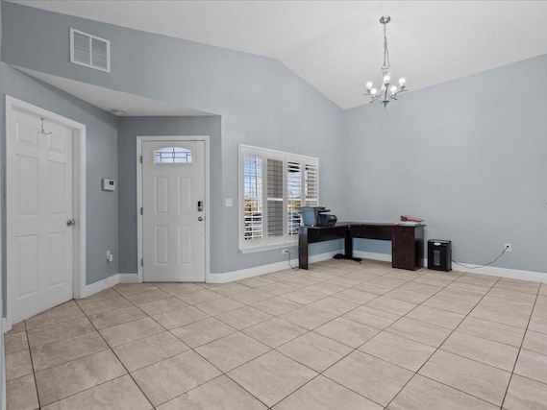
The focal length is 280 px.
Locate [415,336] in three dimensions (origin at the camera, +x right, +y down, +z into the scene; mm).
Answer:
(1248, 1152, 2378)

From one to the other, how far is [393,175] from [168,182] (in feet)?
13.6

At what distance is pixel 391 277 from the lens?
4296 mm

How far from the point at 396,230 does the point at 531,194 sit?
6.39 feet

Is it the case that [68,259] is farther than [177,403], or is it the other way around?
[68,259]

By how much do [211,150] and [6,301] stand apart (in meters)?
2.77

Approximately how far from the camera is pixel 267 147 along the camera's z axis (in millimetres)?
4697

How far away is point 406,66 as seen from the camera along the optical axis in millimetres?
4562

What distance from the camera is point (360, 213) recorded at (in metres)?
5.91

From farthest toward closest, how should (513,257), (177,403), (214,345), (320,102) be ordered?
1. (320,102)
2. (513,257)
3. (214,345)
4. (177,403)

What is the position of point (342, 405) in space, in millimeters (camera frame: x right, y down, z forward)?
(402, 1158, 1582)

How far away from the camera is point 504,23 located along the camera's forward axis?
346 cm

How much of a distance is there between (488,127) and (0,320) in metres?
5.82

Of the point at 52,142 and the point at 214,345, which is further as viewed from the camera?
the point at 52,142

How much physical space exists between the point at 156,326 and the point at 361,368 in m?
1.92

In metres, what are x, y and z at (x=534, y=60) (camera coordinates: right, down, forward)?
(3.84, -2.12, 3.94)

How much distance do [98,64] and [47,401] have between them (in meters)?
3.16

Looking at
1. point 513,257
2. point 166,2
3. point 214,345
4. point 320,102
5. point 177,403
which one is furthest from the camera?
point 320,102

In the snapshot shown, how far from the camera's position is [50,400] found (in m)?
1.72

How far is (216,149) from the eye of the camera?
4141 mm

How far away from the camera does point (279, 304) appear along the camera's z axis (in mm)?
3220

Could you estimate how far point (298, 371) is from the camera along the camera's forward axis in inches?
75.9
